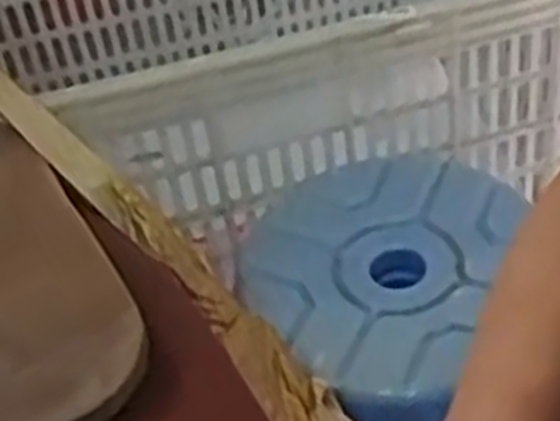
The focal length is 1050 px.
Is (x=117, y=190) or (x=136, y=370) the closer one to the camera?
(x=136, y=370)

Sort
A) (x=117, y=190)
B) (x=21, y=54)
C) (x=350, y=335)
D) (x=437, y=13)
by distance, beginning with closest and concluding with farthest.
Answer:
(x=117, y=190) → (x=350, y=335) → (x=437, y=13) → (x=21, y=54)

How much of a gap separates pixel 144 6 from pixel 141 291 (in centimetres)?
87.7

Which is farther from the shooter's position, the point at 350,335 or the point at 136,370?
the point at 350,335

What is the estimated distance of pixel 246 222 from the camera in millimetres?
967

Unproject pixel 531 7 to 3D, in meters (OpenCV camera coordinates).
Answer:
(0.218, -0.175, 0.889)

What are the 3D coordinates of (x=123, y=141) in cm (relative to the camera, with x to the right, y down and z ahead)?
(-12.8, -5.7, 87.2)

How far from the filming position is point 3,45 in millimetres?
1330

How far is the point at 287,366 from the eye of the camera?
2.135 feet

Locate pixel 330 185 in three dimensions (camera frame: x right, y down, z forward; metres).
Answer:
(0.045, -0.022, 0.920)

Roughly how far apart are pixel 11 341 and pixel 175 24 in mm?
946

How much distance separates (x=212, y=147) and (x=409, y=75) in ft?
0.59

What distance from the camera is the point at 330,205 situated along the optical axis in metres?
0.89

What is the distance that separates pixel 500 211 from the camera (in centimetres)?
86.0

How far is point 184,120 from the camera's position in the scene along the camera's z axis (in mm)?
884

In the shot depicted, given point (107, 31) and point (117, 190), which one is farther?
point (107, 31)

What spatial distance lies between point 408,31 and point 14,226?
434mm

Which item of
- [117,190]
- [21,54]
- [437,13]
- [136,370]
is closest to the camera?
[136,370]

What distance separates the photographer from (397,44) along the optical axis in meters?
0.87

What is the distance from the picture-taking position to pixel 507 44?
0.91 metres

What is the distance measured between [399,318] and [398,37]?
23.6cm

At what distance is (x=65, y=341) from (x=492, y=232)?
46.1 centimetres

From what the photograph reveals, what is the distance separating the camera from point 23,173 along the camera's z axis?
0.57m
